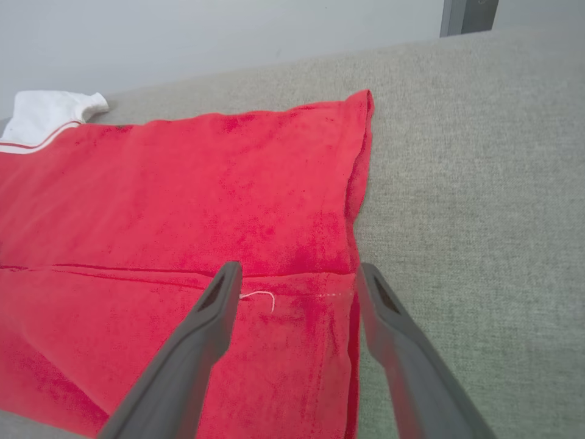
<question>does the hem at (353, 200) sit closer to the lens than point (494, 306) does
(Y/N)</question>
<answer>N</answer>
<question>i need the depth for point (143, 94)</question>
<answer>roughly 12.0 inches</answer>
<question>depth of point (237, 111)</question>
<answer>roughly 9.6 inches</answer>
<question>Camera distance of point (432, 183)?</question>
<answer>roughly 6.7 inches</answer>
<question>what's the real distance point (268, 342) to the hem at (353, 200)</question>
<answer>roughly 3.5 inches</answer>
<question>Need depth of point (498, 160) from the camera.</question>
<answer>roughly 6.5 inches</answer>
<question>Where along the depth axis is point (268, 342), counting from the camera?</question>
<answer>roughly 5.6 inches</answer>
